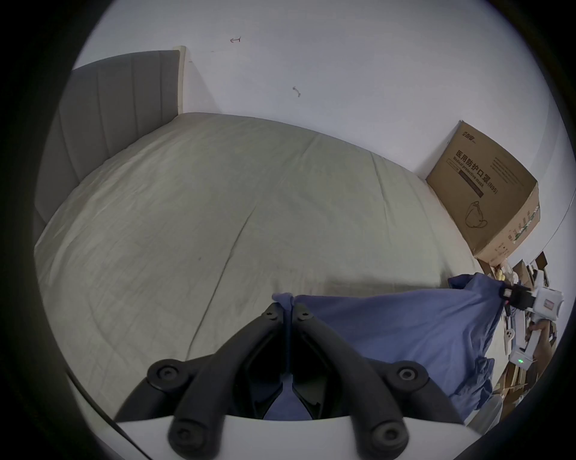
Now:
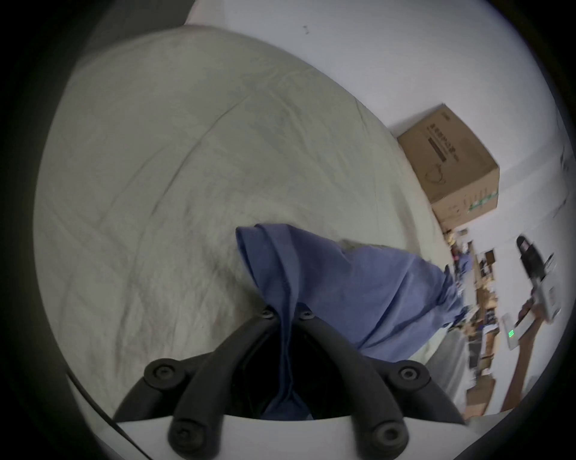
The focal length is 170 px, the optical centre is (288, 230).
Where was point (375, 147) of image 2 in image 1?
[399, 242]
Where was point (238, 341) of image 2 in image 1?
on the gripper
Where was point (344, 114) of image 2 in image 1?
[357, 212]
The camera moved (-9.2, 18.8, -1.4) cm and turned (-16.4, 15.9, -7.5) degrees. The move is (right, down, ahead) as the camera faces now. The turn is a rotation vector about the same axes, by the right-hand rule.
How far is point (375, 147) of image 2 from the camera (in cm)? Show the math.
Match in image 1: (399, 242)
Lens distortion: too large to triangulate
Depth by eye: about 41.0 cm
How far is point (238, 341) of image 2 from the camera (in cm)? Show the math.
Match in image 1: it moves with the camera, so can't triangulate
Depth by eye: about 6.4 cm
